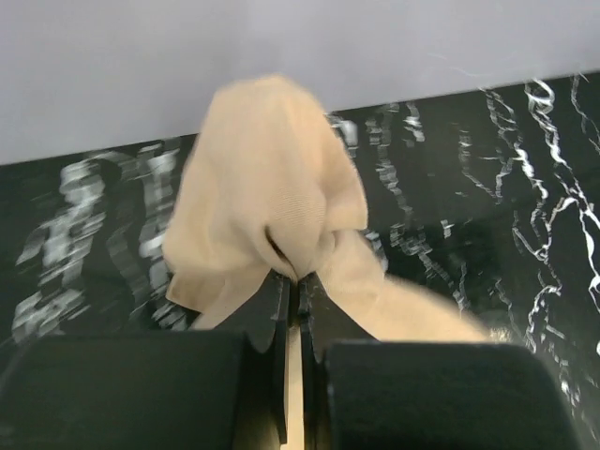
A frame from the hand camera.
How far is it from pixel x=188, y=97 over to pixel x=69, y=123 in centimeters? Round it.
10

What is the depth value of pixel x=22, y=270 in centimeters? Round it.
32

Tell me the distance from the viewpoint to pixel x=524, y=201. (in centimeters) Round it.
34

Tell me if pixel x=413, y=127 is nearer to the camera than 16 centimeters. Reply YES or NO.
NO

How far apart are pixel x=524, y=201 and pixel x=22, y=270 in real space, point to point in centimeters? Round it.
46

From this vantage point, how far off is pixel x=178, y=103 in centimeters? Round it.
30

